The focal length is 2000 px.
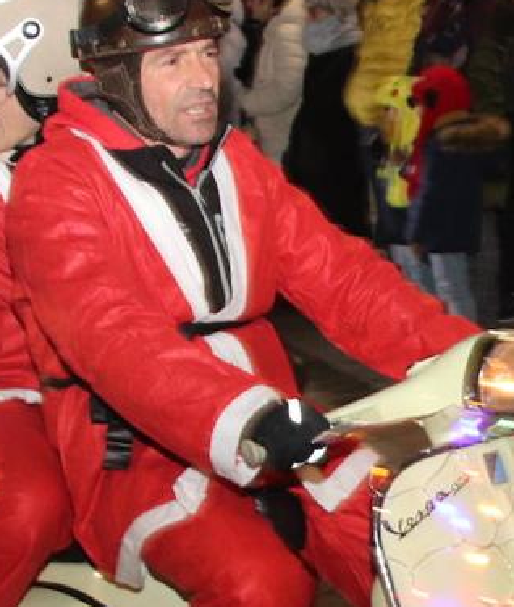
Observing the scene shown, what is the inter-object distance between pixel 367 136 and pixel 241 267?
23.7ft

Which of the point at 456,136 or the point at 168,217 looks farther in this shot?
the point at 456,136

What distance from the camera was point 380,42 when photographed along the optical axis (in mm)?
10154

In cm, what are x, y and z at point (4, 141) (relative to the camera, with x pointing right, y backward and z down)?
(-60, -475, -38)

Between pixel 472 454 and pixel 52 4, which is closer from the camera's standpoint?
pixel 472 454

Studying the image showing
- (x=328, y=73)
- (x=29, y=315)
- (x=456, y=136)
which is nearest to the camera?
(x=29, y=315)

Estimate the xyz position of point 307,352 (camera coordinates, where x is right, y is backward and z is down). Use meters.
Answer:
(0.25, -10.05, 0.25)

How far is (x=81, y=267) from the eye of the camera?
3.71 m

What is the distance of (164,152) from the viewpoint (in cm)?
391

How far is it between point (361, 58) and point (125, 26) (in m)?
6.54

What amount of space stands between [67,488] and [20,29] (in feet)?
3.82

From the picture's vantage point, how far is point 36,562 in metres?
4.03

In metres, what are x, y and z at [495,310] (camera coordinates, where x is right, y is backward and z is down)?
(1.26, -10.66, 0.04)

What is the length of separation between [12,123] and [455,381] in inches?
69.0

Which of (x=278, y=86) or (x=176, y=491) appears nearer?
(x=176, y=491)

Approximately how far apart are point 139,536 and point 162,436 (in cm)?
36

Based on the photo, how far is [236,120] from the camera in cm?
1167

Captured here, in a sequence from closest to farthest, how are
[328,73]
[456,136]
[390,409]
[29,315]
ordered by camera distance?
[390,409] → [29,315] → [456,136] → [328,73]

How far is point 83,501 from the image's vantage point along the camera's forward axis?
12.9 feet

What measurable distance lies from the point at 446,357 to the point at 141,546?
0.76 metres

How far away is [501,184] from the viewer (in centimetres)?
1021

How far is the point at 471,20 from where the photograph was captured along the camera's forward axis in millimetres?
9601

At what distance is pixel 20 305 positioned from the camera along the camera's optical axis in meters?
4.17
